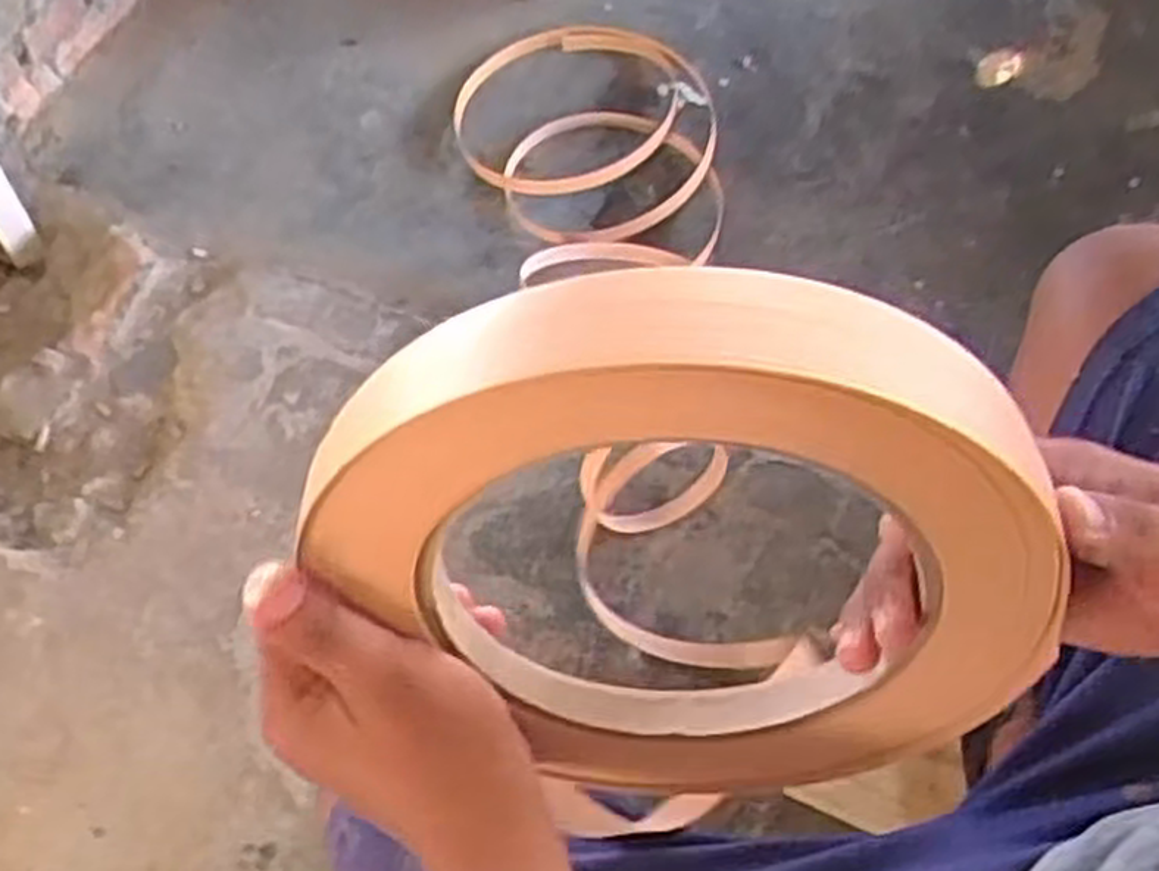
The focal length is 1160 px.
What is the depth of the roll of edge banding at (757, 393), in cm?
35.1
